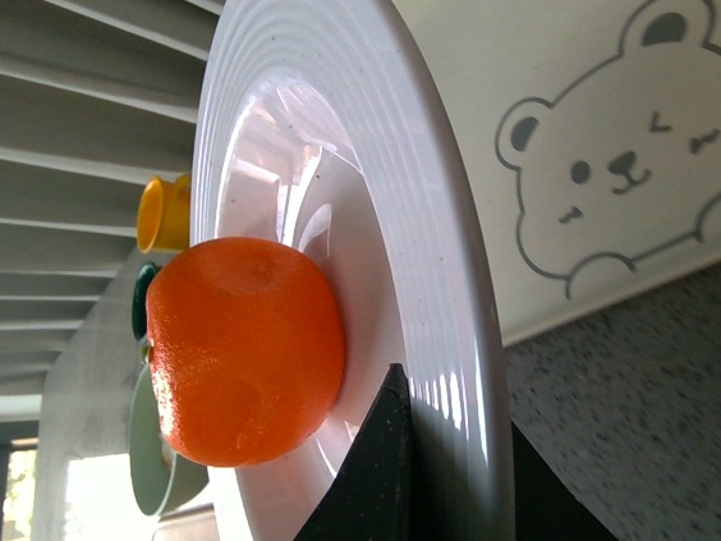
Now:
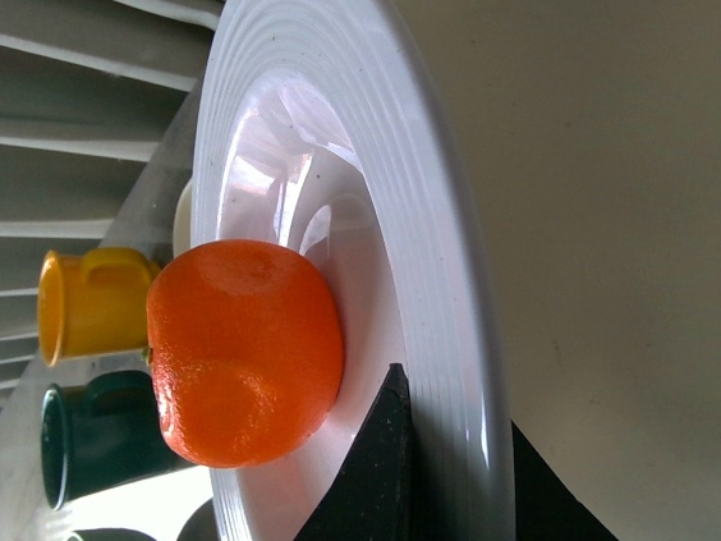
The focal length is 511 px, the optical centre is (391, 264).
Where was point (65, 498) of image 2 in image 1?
hidden
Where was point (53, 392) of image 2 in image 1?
[148, 267]
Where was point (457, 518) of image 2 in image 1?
on the gripper
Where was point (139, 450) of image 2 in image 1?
hidden
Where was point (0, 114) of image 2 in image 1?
[133, 85]
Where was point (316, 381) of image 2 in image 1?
moved
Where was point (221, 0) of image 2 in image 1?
hidden
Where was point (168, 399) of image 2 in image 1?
moved
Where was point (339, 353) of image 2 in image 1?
moved
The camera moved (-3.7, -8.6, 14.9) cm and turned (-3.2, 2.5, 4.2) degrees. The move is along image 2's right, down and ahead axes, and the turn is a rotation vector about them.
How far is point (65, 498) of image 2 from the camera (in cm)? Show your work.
Same point in image 1: hidden, so can't triangulate
Estimated depth ≈ 29.8 cm
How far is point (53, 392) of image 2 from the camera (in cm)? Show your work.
Same point in image 1: (148, 267)
Lens distortion: small
With the camera's turn undone = (148, 267) rotated by (3.2, -2.5, -4.2) degrees = (120, 257)
Disparity in y = 257 - 392 = -135 px
Pixels from centre = 257 - 264 = -7 px
Depth = (focal length * move down - pixels from centre * move ahead) / disparity = (511 * (-8.6) - (-7) * 14.9) / (-135) = (-4394.6 - (-104.3)) / (-135) = -4290.3 / (-135) = 31.8 cm
